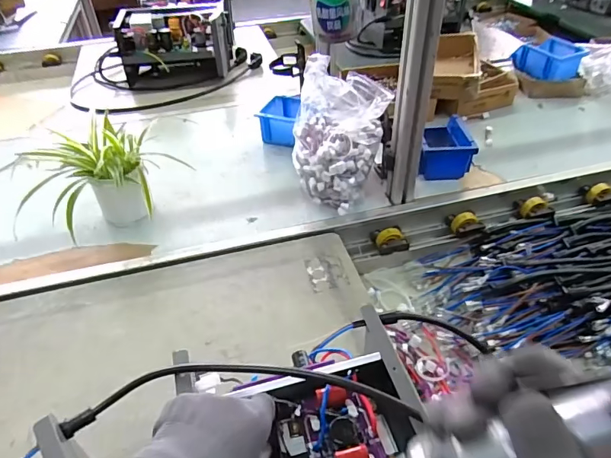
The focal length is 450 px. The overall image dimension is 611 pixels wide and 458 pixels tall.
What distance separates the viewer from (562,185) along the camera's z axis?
0.892 metres

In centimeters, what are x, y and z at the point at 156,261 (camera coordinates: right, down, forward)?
(-23.9, 5.2, 73.0)

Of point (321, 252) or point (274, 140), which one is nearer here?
point (321, 252)

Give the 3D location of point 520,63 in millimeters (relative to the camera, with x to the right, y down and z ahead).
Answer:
(548, -422, 1157)

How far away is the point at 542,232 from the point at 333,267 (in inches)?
15.33

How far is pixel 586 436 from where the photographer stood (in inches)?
8.43

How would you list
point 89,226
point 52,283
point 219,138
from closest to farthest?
point 52,283 → point 89,226 → point 219,138

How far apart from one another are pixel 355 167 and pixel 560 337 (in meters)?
0.399

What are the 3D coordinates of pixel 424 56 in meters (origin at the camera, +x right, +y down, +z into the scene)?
(0.170, -0.246, 0.648)

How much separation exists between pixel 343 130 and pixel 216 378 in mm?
473

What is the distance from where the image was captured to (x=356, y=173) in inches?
30.45

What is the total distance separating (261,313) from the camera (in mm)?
667

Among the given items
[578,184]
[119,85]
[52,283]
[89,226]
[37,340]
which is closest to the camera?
[37,340]

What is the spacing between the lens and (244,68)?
1300mm

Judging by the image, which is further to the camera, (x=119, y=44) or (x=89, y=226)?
(x=119, y=44)

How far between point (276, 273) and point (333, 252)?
0.326ft

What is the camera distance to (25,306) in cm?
67.3

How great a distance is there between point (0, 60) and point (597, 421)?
71.61 inches

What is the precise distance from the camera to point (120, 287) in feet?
2.277

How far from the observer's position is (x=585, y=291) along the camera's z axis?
2.286 feet

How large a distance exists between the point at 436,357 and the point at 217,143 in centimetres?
66.8

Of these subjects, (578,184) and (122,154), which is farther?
(578,184)

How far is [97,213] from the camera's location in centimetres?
82.9
